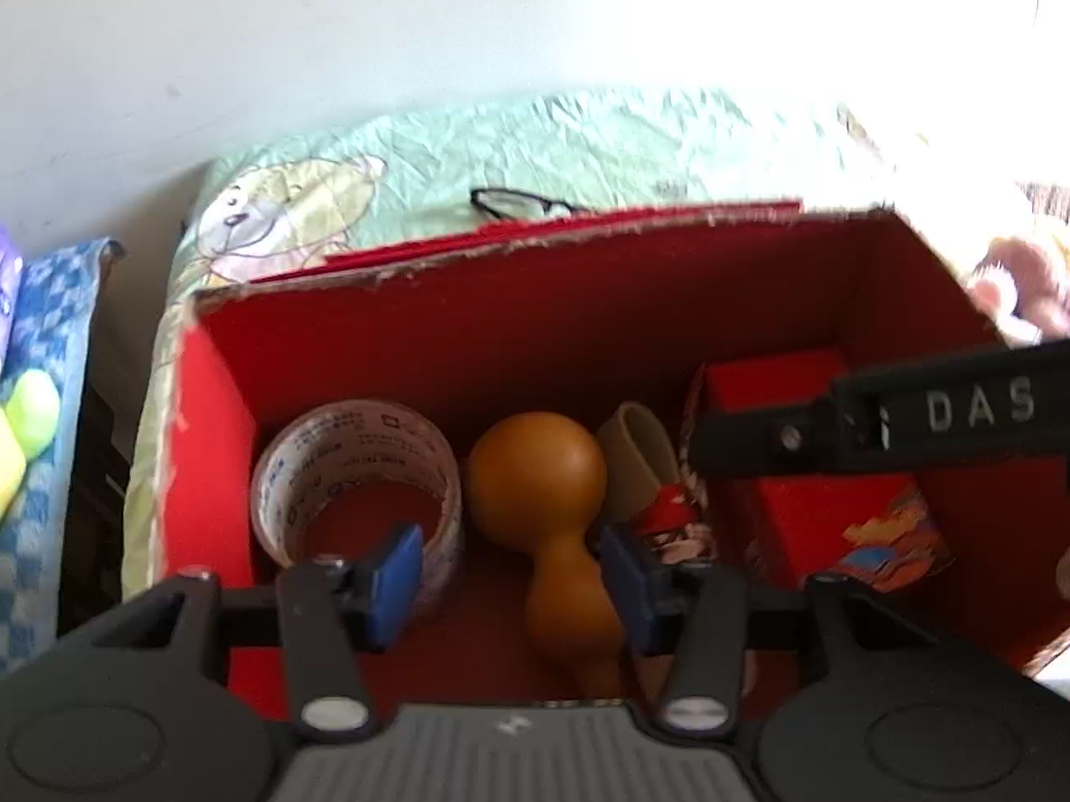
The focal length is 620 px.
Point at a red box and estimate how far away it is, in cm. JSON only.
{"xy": [790, 527], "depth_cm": 23.0}
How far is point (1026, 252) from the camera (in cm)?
26.7
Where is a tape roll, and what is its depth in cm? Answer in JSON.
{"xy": [355, 442], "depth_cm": 26.6}
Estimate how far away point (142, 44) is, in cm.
40.6
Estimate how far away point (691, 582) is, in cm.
9.8
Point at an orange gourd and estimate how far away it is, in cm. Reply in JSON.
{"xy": [538, 468], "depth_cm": 22.8}
